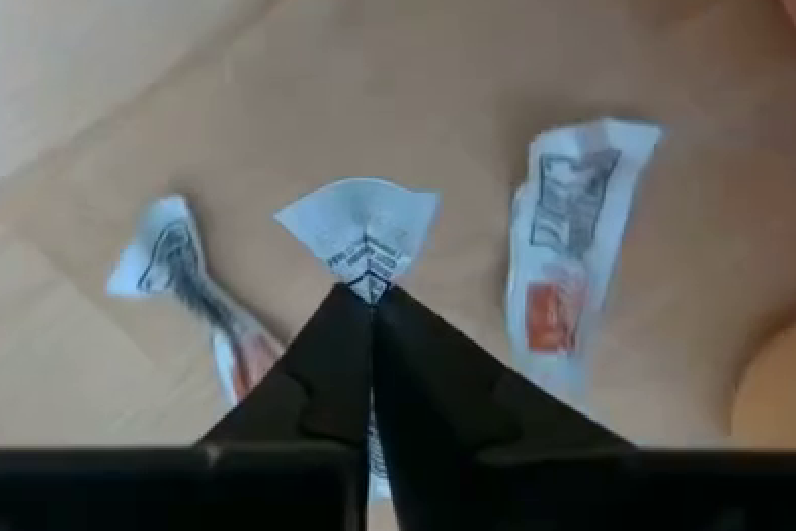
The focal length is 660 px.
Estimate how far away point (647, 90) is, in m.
0.119
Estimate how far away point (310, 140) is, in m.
0.122
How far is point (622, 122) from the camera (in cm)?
11.9
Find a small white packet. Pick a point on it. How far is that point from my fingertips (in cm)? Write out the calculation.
Where the fingertips would meet: at (364, 307), depth ≈ 11.0 cm
Small white packet: at (588, 157), depth ≈ 12.1 cm
Forward = object depth - fingertip depth = 12.1 - 11.0 = 1.1 cm
Right of the fingertips ≈ 4.3 cm
Down from the fingertips ≈ -2.6 cm
Distance = √(forward² + right² + down²) = √(1.1² + 4.3² + (-2.6)²) = 5.1 cm
